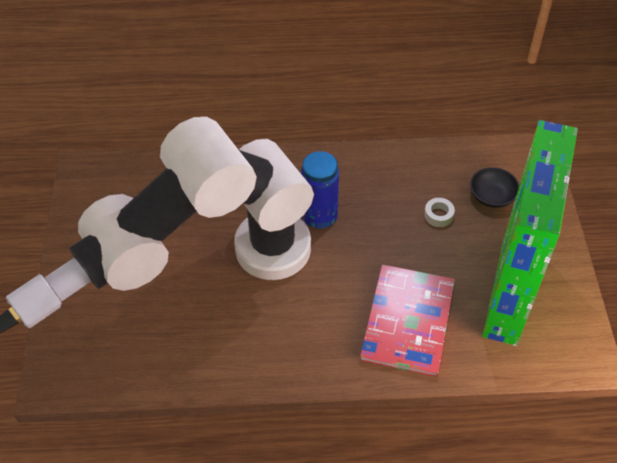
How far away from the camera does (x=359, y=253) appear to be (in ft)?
4.897

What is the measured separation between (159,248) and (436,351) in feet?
1.528

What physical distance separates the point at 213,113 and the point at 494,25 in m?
0.998

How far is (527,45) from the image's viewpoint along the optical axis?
110.30 inches

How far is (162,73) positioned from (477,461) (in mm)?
1546

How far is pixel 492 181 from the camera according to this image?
62.17 inches

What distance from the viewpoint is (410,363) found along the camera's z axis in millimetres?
1351

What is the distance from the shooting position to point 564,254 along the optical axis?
148.8cm

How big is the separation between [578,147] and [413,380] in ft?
4.701

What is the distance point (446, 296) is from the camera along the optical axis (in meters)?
1.424

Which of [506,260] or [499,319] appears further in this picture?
[499,319]

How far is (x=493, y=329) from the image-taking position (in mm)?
1363

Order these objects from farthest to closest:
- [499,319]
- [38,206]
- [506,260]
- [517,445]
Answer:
[38,206] > [517,445] > [499,319] > [506,260]

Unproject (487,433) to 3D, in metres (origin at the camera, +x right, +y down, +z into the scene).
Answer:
(0.419, 0.472, 2.005)

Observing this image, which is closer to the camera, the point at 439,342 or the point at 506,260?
the point at 506,260

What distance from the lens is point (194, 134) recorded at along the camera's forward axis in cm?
121.4

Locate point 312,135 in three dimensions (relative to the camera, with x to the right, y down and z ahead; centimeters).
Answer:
(1.3, -28.8, 257.3)
